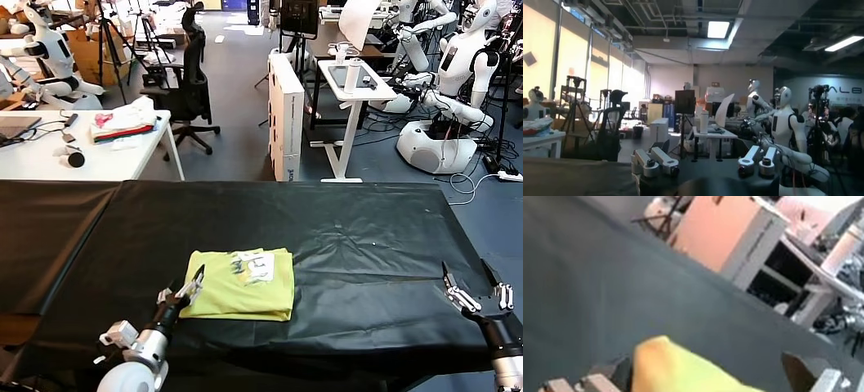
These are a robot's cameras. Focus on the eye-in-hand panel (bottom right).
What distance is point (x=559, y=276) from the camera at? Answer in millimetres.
Somewhere near 337 mm.
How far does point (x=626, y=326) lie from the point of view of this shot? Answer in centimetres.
Roughly 34 cm from the viewpoint.
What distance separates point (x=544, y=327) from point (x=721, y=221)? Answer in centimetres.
It's about 122 cm.
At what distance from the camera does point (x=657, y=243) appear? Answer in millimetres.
Approximately 575 mm.
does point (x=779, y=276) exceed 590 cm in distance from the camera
No.
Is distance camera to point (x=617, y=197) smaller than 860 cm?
Yes.
